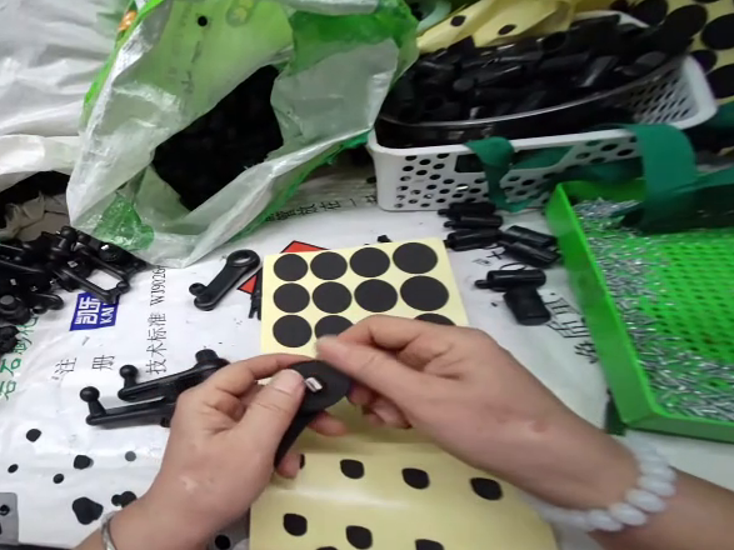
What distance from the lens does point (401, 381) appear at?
0.206 meters

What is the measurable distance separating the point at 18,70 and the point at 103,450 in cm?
53.2

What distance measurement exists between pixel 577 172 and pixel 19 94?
0.539 metres

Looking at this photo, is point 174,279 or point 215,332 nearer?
point 215,332

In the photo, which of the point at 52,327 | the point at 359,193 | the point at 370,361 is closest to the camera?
the point at 370,361

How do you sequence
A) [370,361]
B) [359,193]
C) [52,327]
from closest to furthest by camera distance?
[370,361], [52,327], [359,193]

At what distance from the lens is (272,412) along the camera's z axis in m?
0.190

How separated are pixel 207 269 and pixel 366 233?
0.158 metres

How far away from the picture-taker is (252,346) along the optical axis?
0.330 meters

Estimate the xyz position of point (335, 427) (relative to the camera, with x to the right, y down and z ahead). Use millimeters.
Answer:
(-13, 109, 230)

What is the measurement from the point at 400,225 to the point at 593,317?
0.537 ft

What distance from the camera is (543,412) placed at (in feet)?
0.662

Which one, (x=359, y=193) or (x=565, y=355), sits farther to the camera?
(x=359, y=193)

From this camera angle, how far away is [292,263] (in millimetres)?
389

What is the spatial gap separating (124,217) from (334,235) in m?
0.210

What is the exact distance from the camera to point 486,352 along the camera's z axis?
0.216 meters

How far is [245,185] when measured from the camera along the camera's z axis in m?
0.367

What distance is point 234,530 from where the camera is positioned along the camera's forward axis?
0.222 m

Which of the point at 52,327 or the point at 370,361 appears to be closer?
the point at 370,361

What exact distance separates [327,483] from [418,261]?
23.2 cm

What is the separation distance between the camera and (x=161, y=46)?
0.812ft

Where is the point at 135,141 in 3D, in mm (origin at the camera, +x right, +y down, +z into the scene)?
(-151, -135, 256)

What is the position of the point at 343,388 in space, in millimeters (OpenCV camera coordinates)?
(-9, 76, 219)
